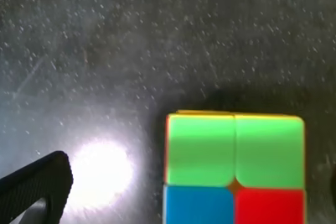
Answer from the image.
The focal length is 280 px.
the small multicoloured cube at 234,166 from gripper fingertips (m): 0.012
